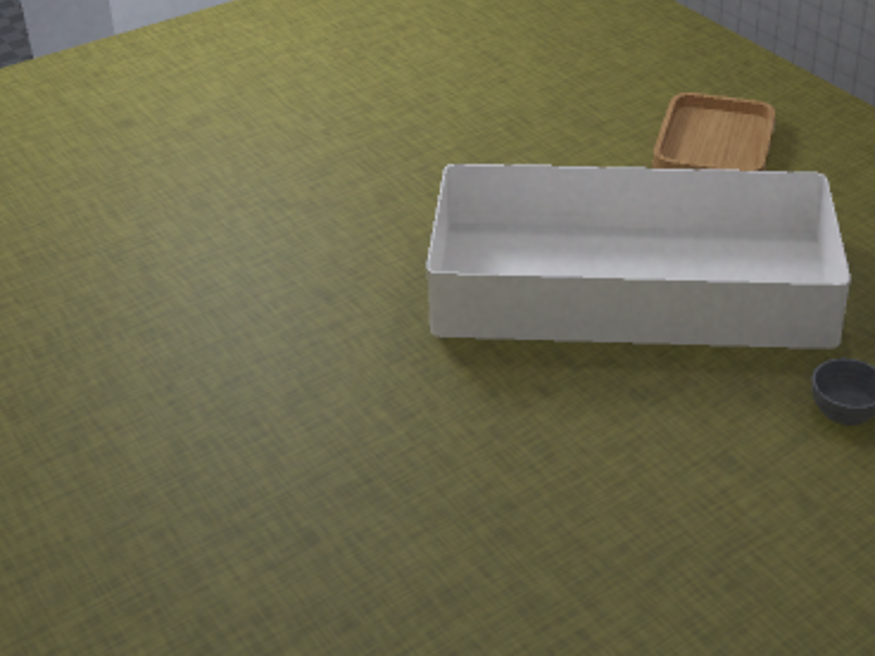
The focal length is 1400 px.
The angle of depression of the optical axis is 39 degrees.
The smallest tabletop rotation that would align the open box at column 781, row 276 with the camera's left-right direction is 6 degrees.
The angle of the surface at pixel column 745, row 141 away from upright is 90 degrees.
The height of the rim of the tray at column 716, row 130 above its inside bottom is 0.5 inches.
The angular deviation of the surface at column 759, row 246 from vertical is 90 degrees.
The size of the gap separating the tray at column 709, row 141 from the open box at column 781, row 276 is 2.7 inches.
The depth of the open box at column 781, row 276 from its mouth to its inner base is 2.4 inches.
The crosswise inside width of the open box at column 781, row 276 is 6.1 inches.
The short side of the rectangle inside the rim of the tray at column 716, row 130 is 3.7 inches.
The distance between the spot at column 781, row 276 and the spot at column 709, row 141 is 8.4 inches.
